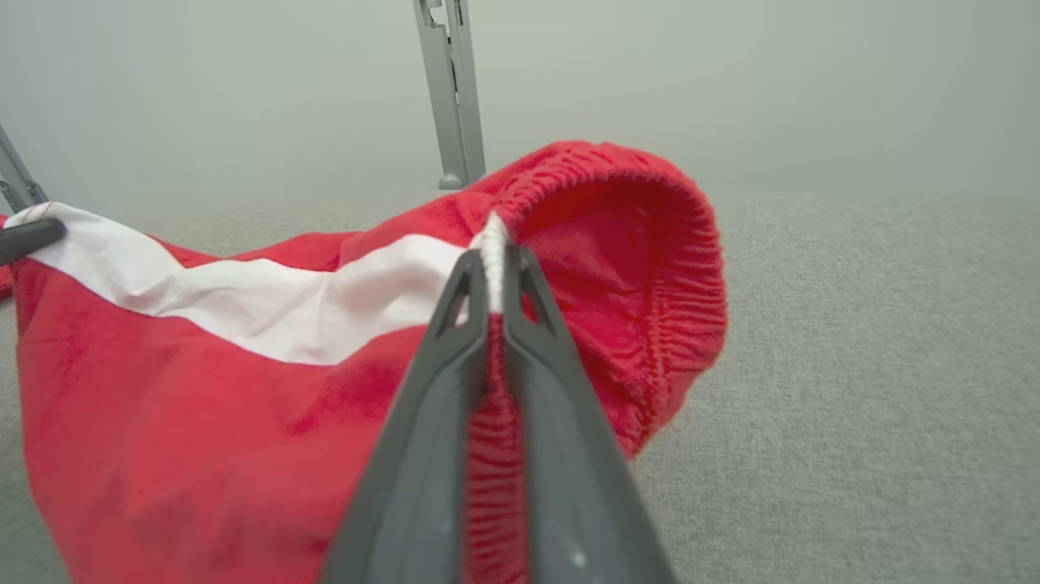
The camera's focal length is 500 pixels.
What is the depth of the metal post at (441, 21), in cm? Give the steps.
Real size ≈ 7.5 cm
Endpoints: (417, 26), (468, 17)
Size in pixels = sqrt((468 - 417)^2 + (26 - 17)^2) = 52 px
Distance from the camera = focal length * real size / size in pixels = 500 * 7.5 / 52 = 72.1 cm
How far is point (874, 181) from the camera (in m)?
0.651
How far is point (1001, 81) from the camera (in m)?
0.560
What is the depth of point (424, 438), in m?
0.063
